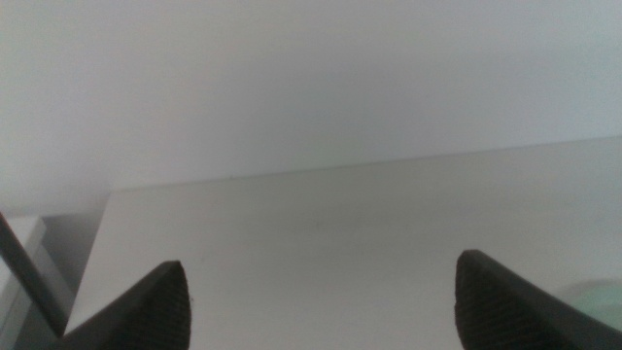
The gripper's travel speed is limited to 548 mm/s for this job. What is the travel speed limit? The travel speed limit is 548 mm/s.
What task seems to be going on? The gripper is held open over a mostly bare pale surface, but the exact task isn't clear.
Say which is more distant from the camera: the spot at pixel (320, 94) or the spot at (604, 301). The spot at pixel (320, 94) is further.
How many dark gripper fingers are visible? Two fingers
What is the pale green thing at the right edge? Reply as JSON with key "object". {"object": "a pale green rounded item, only partly in view"}
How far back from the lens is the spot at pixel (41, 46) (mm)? About 543 mm from the camera.
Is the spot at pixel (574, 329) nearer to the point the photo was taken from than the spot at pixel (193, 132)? Yep.
